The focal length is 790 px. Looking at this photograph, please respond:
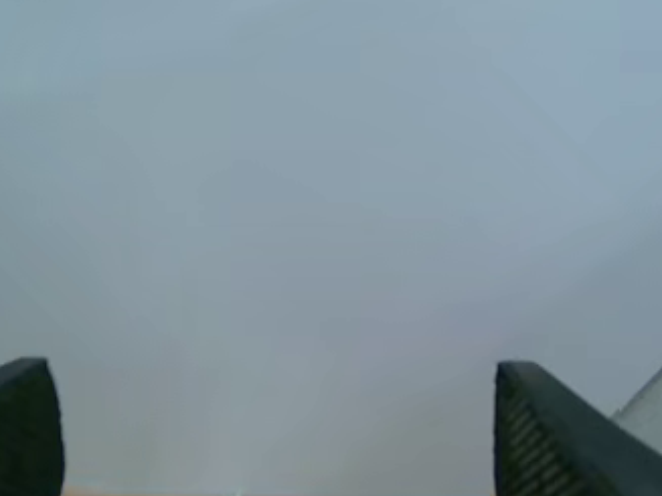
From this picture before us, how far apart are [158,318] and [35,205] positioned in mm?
100

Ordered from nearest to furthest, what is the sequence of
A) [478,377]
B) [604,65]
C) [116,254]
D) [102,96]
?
[102,96]
[604,65]
[116,254]
[478,377]

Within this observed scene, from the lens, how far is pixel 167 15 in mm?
295

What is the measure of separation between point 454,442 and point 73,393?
0.267 m

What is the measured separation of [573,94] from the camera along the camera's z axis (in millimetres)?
357

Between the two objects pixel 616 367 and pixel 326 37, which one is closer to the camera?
pixel 326 37

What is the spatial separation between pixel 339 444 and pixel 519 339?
148 millimetres

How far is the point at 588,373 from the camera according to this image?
540 millimetres

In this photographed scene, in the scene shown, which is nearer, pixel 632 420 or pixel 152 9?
pixel 152 9

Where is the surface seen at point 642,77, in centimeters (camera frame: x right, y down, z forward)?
(14.6, -8.0, 35.6)

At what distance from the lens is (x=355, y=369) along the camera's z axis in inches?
19.33

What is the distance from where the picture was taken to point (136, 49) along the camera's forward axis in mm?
304

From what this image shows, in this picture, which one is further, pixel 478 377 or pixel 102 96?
pixel 478 377

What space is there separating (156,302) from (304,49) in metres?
0.169

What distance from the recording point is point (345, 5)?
0.303 metres

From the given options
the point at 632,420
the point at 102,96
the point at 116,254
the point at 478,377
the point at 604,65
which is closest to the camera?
the point at 102,96

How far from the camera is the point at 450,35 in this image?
0.322m

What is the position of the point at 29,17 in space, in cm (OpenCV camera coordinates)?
(-11.1, -8.5, 28.7)

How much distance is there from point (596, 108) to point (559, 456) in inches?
12.21

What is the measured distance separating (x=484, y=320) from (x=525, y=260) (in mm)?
54

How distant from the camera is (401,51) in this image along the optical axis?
32.4 centimetres

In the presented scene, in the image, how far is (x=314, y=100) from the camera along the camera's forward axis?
1.102ft

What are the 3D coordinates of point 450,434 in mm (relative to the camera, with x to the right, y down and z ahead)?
(86, 132, 569)
